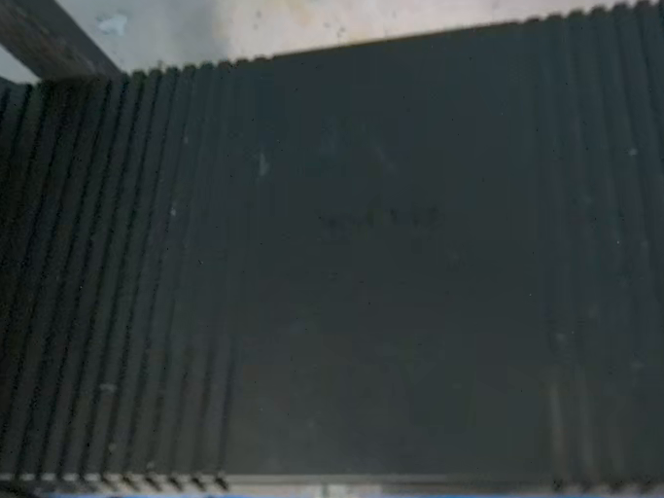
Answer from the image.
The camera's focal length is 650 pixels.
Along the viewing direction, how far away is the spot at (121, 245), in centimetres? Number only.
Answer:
10.3
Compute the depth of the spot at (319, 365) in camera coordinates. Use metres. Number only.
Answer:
0.087
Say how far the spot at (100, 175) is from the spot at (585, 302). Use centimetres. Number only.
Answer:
7.7
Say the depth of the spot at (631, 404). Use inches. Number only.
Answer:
3.0
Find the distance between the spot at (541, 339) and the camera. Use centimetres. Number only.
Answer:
8.3
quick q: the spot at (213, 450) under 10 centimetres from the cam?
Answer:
Yes.
